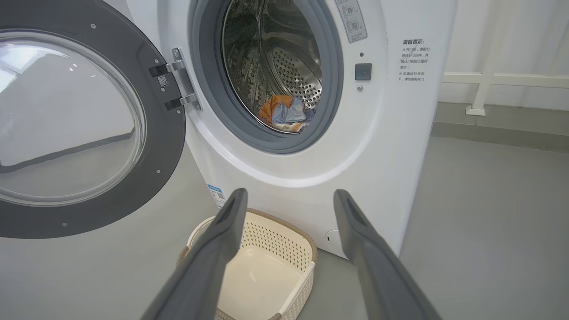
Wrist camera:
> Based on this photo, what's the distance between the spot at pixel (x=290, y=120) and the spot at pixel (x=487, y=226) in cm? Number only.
57.4
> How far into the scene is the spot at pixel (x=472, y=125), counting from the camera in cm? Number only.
79.3
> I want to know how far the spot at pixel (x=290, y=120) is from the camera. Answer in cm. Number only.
52.2
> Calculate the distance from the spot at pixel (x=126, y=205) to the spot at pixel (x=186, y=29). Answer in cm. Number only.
39.1
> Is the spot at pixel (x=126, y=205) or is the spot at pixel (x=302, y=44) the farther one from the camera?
spot at pixel (x=302, y=44)
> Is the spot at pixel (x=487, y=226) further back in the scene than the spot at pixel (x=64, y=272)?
no
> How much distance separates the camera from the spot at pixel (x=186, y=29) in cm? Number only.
41.2
